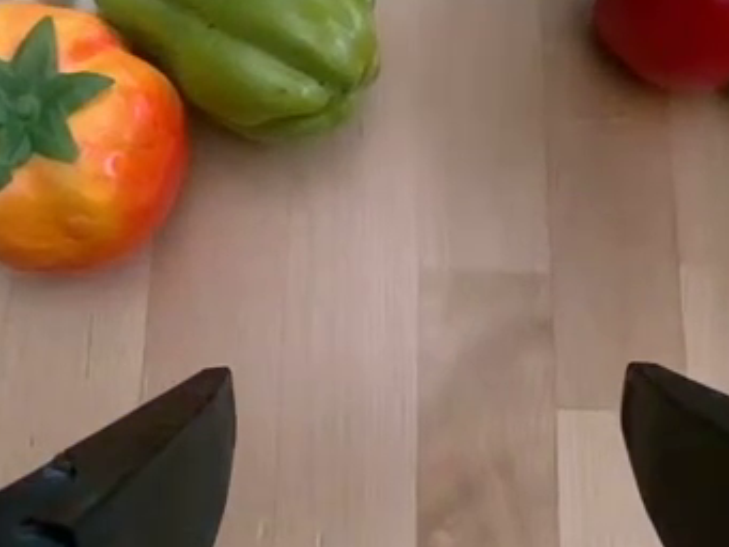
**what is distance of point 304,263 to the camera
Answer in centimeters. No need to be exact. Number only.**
25

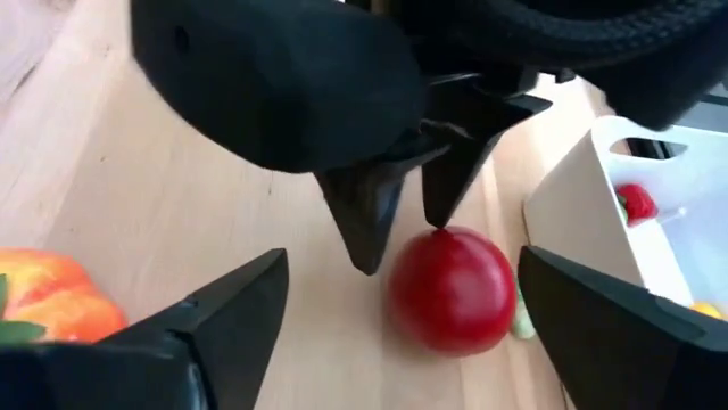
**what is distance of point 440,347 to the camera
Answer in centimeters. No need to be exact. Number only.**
18

